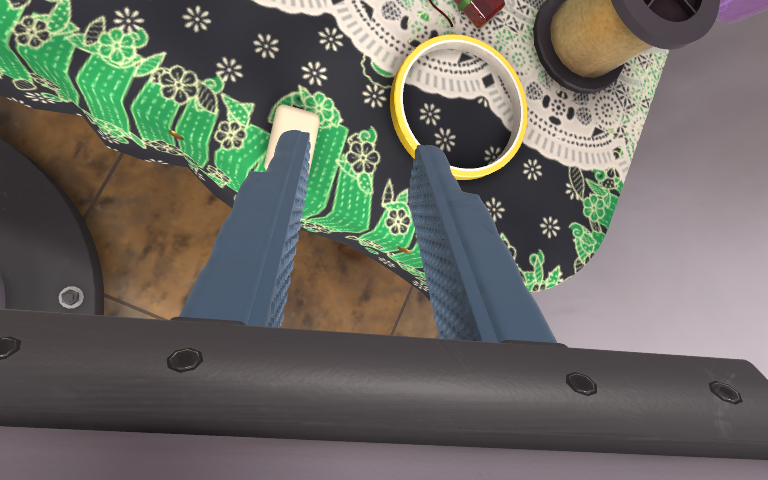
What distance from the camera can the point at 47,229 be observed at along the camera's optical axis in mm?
591

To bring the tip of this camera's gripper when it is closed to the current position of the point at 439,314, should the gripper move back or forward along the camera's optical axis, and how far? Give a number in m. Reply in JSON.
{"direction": "back", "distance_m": 0.068}

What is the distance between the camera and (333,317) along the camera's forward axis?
2.383ft

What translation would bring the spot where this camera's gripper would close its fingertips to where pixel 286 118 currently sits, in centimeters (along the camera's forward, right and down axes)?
(6.2, -4.2, -3.4)

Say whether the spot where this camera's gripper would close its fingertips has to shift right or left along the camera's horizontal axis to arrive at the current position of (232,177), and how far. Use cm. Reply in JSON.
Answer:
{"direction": "left", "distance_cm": 7.9}

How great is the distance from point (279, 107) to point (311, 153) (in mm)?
29

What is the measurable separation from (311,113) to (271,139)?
26 mm

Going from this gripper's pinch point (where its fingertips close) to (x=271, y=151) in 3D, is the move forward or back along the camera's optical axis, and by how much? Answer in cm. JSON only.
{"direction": "forward", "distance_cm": 5.8}

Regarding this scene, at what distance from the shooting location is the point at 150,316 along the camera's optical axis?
0.656 meters

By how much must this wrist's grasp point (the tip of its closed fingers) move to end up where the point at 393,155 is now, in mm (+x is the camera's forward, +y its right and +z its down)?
(87, 15, -19)

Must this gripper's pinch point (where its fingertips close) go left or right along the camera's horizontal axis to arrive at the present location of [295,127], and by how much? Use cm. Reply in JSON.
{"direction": "left", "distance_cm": 3.8}

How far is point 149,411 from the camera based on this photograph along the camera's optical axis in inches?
2.46

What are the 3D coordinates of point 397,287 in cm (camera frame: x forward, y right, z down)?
(75.9, 2.0, 7.1)

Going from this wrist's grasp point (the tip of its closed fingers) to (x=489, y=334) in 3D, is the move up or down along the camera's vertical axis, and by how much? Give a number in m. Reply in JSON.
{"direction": "down", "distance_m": 0.049}

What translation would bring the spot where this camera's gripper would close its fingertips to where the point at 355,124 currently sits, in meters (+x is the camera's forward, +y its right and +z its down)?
(0.082, -0.007, -0.036)

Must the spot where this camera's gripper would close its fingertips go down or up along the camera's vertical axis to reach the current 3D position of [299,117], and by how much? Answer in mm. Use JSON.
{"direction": "up", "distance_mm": 35}

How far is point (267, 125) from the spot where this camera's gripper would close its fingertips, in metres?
0.092

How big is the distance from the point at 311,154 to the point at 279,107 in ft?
0.098

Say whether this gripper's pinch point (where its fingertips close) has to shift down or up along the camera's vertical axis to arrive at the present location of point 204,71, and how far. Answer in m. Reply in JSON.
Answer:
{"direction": "up", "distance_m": 0.059}

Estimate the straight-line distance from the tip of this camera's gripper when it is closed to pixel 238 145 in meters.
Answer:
0.094
